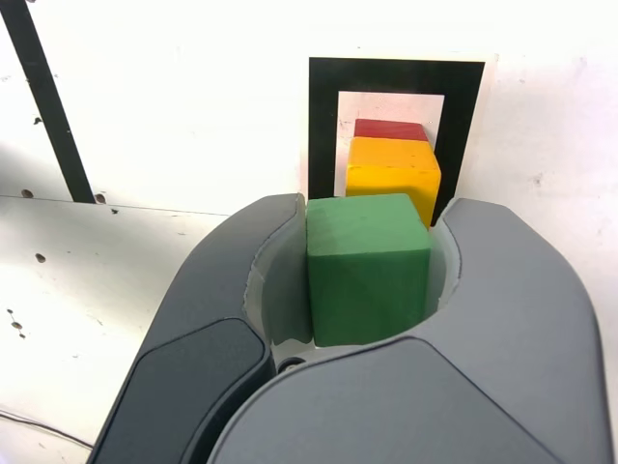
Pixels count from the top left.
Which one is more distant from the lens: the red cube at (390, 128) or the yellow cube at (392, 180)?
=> The red cube
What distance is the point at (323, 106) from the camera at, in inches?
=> 9.1 inches
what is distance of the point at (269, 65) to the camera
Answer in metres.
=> 0.222 metres
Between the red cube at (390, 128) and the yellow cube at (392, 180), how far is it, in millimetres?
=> 67 millimetres
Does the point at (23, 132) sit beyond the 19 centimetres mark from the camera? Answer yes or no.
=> Yes
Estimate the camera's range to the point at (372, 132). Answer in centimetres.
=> 21.0 centimetres
